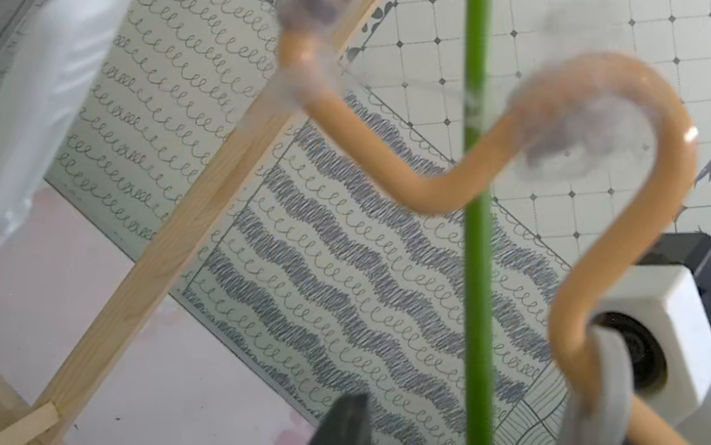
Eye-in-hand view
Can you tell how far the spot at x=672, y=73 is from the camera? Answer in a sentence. The spot at x=672, y=73 has a depth from the camera of 537 millimeters.
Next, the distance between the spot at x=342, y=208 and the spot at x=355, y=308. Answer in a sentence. A straight line from the spot at x=342, y=208 to the spot at x=355, y=308 would be 103 millimeters long.
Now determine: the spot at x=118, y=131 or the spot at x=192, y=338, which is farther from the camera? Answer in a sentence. In this photo, of the spot at x=118, y=131 and the spot at x=192, y=338, the more distant one is the spot at x=118, y=131.
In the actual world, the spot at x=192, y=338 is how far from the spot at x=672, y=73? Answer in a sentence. The distance of the spot at x=192, y=338 from the spot at x=672, y=73 is about 525 millimeters.
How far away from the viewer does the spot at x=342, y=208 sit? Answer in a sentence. The depth of the spot at x=342, y=208 is 666 millimeters.
